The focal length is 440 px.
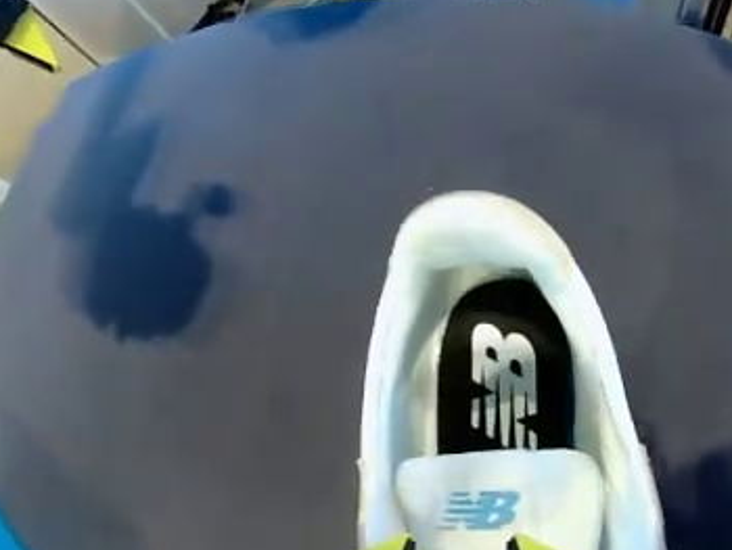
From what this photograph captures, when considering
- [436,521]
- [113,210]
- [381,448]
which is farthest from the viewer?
[113,210]

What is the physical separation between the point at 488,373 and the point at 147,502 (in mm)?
268

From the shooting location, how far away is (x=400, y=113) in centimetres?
29.9

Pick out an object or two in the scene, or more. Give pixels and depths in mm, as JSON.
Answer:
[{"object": "shoe", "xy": [402, 335], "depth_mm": 149}]

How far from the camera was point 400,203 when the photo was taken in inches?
10.64

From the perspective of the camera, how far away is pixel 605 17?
28.2cm

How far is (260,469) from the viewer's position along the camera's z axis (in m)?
0.243

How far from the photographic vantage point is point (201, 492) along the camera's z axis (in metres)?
0.253

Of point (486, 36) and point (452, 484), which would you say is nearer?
point (452, 484)

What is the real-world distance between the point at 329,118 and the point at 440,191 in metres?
0.116

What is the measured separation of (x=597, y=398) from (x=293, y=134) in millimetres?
286

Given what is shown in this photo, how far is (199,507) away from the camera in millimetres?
251

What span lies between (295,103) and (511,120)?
172mm

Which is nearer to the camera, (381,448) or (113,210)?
(381,448)

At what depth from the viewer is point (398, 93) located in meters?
0.308

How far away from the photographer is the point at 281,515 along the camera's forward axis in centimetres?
22.9

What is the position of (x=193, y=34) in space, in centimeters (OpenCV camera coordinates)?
(-23.7, -31.8, 48.4)

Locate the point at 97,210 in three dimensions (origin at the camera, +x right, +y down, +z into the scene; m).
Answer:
(-0.293, -0.084, 0.413)
